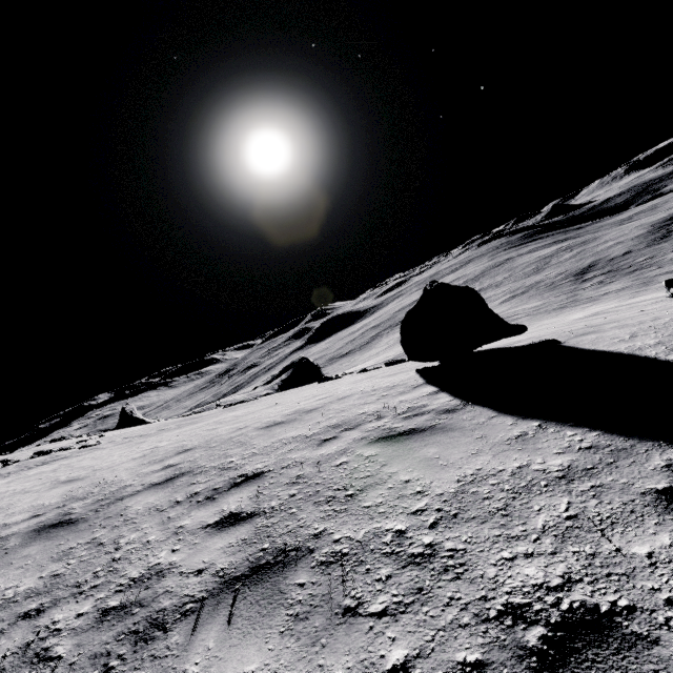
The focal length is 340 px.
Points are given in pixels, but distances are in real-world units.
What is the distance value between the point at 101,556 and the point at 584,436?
5490 mm

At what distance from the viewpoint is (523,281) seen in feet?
160

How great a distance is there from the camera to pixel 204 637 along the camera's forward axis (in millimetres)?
2340

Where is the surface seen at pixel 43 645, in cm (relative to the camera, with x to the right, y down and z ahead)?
(-242, 255, 278)

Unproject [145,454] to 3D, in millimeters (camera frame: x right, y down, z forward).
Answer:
(-5384, 3337, 9492)

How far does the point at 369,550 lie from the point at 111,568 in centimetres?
299

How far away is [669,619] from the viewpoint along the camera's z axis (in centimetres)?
157

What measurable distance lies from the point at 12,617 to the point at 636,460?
591cm

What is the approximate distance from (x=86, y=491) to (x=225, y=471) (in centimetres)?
401

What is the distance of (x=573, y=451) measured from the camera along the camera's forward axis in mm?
3092

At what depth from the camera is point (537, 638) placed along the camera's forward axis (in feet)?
5.49

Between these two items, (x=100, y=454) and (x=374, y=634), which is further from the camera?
(x=100, y=454)

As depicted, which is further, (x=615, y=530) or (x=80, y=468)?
(x=80, y=468)

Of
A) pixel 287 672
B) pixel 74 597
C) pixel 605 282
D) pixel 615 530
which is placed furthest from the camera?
pixel 605 282

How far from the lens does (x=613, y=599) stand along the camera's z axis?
173 centimetres

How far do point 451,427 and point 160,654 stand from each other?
142 inches

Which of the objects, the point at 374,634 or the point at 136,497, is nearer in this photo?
the point at 374,634

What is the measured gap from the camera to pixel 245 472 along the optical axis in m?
5.20

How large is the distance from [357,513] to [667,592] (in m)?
2.15

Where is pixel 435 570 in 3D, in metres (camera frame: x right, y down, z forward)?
(0.67, 1.59, 2.28)

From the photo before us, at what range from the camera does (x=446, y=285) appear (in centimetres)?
927

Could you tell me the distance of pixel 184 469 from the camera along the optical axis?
6.53 metres

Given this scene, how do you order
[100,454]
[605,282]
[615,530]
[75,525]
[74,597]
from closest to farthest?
1. [615,530]
2. [74,597]
3. [75,525]
4. [100,454]
5. [605,282]
